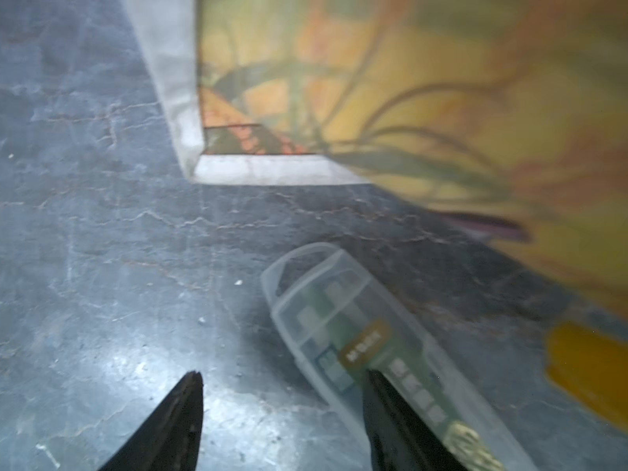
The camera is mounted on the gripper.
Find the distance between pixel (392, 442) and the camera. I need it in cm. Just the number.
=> 7.5
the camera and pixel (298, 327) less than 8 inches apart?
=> yes
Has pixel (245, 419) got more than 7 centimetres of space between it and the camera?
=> yes
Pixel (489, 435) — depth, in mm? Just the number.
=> 102
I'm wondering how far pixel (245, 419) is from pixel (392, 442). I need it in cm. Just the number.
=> 7.1
